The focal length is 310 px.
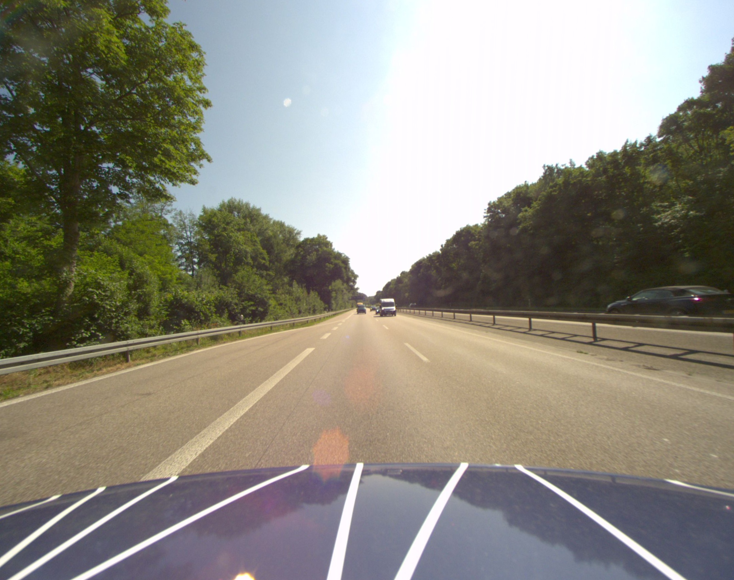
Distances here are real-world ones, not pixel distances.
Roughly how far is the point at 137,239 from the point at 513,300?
4912 centimetres

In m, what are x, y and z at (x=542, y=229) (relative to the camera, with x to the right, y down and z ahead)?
(21.27, -7.23, 38.63)

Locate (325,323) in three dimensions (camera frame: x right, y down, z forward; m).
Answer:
(-4.24, 3.40, 30.60)

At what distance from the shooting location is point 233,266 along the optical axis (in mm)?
66552

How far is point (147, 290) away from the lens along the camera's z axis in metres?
12.3

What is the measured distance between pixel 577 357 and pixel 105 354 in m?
13.5

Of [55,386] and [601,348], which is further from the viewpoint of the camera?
[601,348]

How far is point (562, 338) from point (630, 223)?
24576mm

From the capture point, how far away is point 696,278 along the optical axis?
844 inches

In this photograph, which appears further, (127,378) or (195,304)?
(195,304)

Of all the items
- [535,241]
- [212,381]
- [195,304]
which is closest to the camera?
[212,381]

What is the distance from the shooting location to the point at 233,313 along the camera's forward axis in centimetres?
1875

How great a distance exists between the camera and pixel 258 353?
11544mm

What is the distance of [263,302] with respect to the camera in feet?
75.3

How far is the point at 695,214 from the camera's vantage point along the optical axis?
2205cm

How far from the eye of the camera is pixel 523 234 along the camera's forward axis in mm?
45966

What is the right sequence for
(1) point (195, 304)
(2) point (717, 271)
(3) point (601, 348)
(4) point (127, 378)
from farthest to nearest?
(2) point (717, 271)
(1) point (195, 304)
(3) point (601, 348)
(4) point (127, 378)

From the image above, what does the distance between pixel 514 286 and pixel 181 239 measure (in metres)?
54.2

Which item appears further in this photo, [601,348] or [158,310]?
[158,310]

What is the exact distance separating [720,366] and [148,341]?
17199mm

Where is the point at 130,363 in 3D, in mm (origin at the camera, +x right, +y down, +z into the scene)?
(-7724, 2406, 9765)

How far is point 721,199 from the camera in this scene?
22.3 metres

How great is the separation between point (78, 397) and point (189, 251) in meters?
54.9
